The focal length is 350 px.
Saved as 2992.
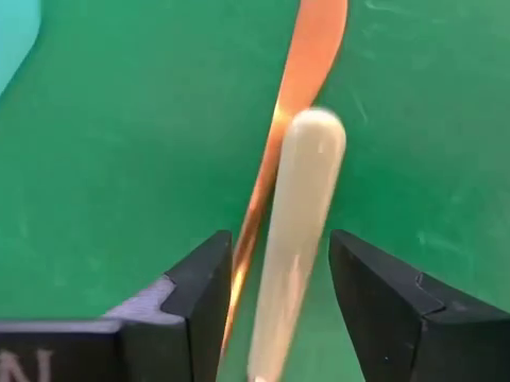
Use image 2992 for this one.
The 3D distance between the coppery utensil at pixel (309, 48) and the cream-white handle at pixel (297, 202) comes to 4.9 cm.
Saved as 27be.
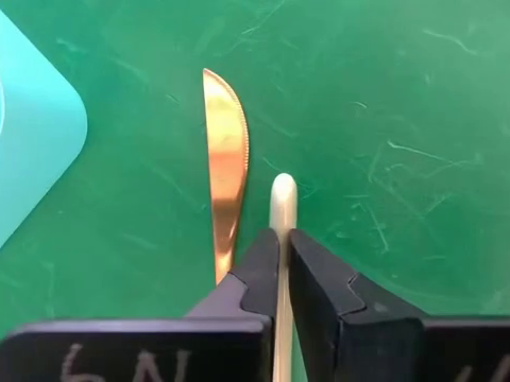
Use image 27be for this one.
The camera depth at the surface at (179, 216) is 9.9 cm.
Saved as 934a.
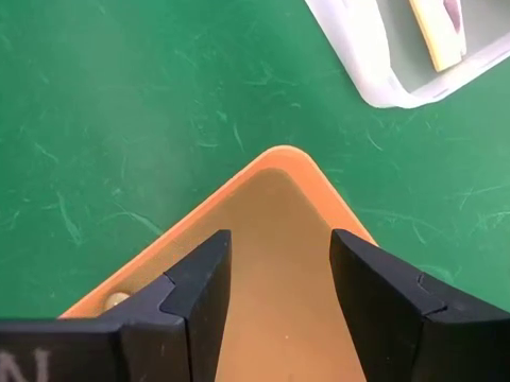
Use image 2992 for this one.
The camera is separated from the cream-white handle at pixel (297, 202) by 11.1 cm.
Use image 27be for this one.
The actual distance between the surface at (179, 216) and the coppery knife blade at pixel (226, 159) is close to 2.1 cm.
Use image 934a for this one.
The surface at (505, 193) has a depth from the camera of 26.9 cm.
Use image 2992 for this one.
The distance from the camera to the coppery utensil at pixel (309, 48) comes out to 11.1 cm.
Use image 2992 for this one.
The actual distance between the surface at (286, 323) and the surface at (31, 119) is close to 12.3 cm.
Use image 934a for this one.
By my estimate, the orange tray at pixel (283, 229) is 25.4 cm from the camera.
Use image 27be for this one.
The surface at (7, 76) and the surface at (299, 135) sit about 8.8 cm from each other.
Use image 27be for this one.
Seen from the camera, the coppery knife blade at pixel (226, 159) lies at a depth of 9.5 cm.
